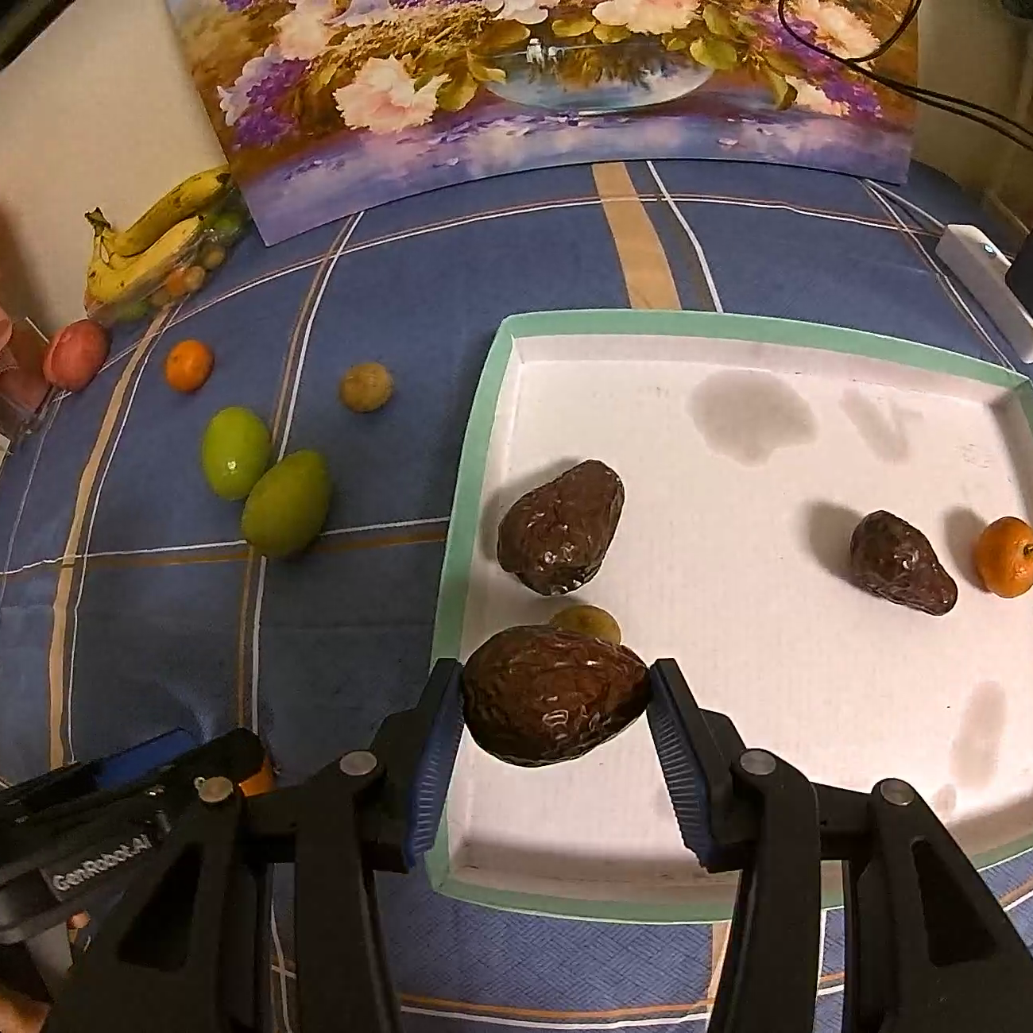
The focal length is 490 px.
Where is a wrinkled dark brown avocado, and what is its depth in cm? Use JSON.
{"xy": [547, 694], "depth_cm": 10.2}
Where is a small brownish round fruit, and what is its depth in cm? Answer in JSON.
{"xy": [365, 388], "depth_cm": 21.5}
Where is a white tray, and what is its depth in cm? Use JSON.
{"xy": [750, 439], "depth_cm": 19.6}
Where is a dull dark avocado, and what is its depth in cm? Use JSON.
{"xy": [895, 564], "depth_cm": 14.3}
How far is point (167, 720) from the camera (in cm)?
18.8
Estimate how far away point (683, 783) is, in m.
0.084
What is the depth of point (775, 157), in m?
0.272
